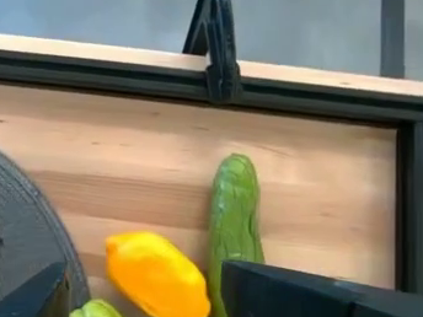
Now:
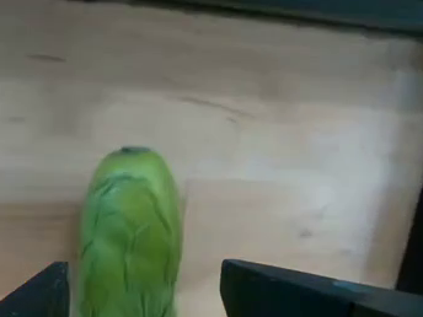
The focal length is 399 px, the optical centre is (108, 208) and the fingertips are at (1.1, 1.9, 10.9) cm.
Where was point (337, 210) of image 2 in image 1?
[343, 205]
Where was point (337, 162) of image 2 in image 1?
[337, 180]
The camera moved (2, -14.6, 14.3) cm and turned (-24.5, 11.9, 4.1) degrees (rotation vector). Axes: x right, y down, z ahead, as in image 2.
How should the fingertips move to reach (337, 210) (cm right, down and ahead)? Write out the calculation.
Match in image 1: (343, 205)
Lens distortion: small
With the camera's turn undone = (343, 205) rotated by (24.5, -11.9, -4.1) degrees = (252, 17)
Parallax in y = 17 - 210 = -193 px
Pixels from centre = 17 - 208 = -191 px
Depth = (focal length * move down - pixels from centre * move ahead) / parallax = (399 * (-14.6) - (-191) * 14.3) / (-193) = (-5825.4 - (-2731.3)) / (-193) = -3094.1 / (-193) = 16.0 cm
Right of the camera = (x - centre x) * depth / focal length = (337 - 108) * 16.0 / 399 = 9.2 cm
Down from the camera = (y - centre y) * depth / focal length = (210 - 208) * 16.0 / 399 = 0.1 cm
From the fingertips = (right, down, depth) - fingertips = (9.2, 0.1, 16.0) - (1.1, 1.9, 10.9) = (8.1, -1.8, 5.1) cm
Between the fingers? no
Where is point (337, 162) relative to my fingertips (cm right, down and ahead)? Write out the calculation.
Match in image 1: (337, 180)
Lens distortion: small
With the camera's turn undone = (337, 180) rotated by (24.5, -11.9, -4.1) degrees = (250, -12)
Parallax in y = -12 - 162 = -174 px
Pixels from centre = -12 - 208 = -220 px
Depth = (focal length * move down - pixels from centre * move ahead) / parallax = (399 * (-14.6) - (-220) * 14.3) / (-174) = (-5825.4 - (-3146)) / (-174) = -2679.4 / (-174) = 15.4 cm
Right of the camera = (x - centre x) * depth / focal length = (337 - 108) * 15.4 / 399 = 8.8 cm
Down from the camera = (y - centre y) * depth / focal length = (162 - 208) * 15.4 / 399 = -1.8 cm
From the fingertips = (right, down, depth) - fingertips = (8.8, -1.8, 15.4) - (1.1, 1.9, 10.9) = (7.7, -3.7, 4.5) cm
Between the fingers? no
